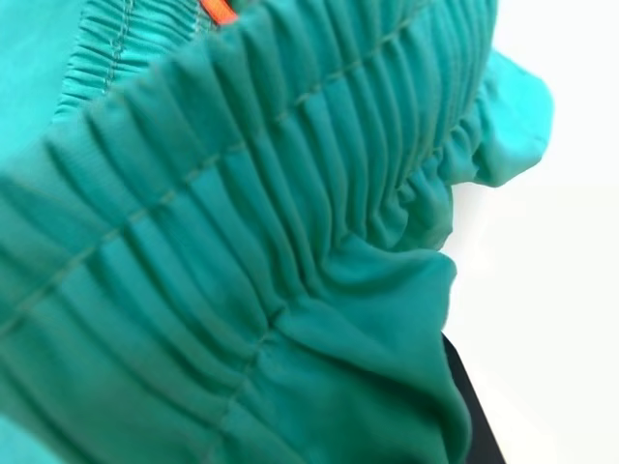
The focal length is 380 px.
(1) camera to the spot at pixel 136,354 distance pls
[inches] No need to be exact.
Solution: 2 inches.
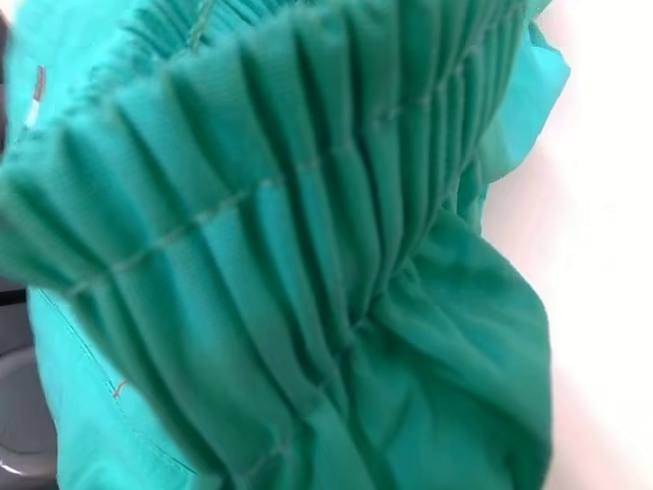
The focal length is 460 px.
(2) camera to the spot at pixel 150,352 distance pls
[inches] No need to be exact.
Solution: 3 inches.
